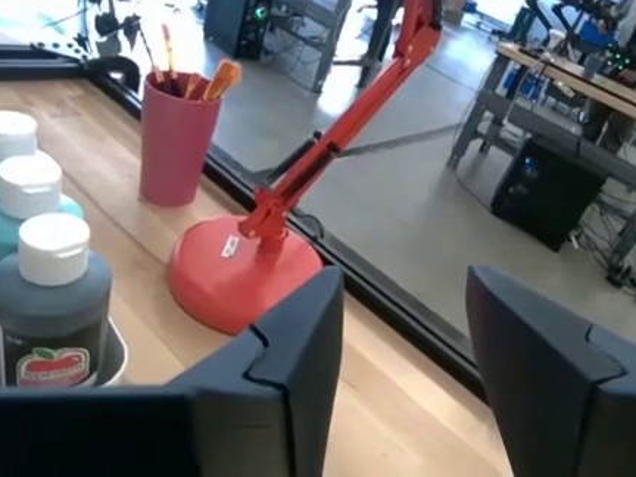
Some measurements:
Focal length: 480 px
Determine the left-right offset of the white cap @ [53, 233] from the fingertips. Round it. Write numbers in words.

Left: fifteen centimetres

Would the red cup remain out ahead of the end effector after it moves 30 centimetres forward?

Yes

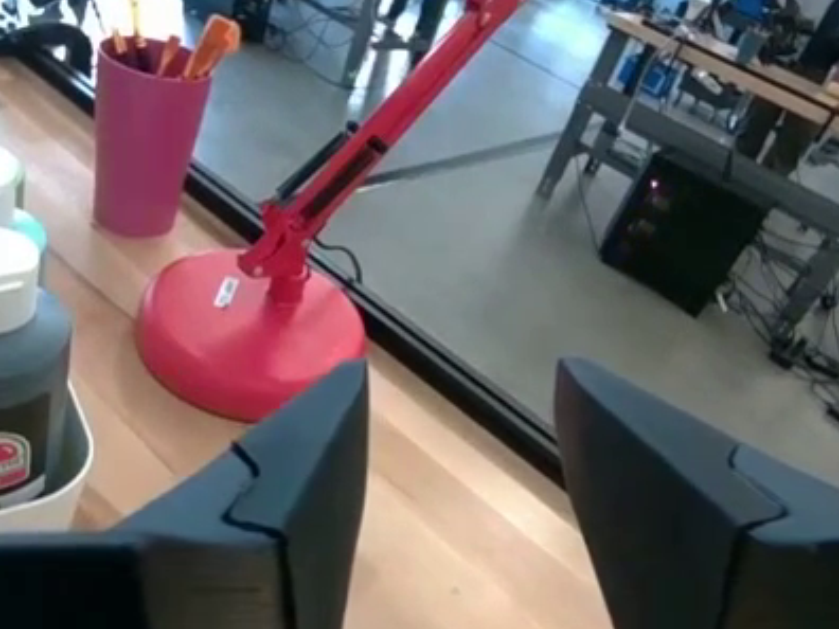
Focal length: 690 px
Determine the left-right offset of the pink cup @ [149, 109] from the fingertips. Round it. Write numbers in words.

Left: nineteen centimetres

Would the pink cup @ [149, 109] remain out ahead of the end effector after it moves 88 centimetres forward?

No

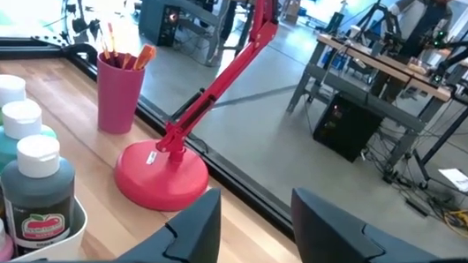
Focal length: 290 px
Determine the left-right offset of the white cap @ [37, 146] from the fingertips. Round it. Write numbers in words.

Left: sixteen centimetres

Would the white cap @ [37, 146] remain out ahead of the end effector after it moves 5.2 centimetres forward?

Yes

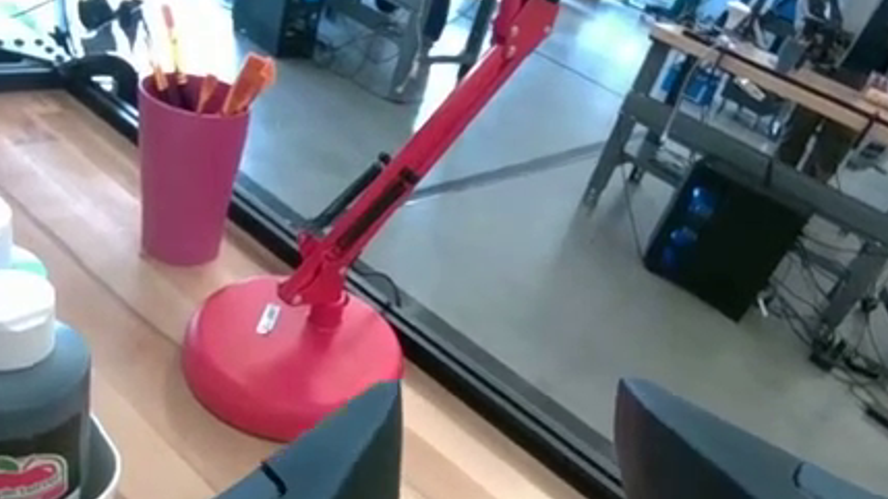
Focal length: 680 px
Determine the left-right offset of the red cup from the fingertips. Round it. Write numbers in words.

Left: twenty centimetres

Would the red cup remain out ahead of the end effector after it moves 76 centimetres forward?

No

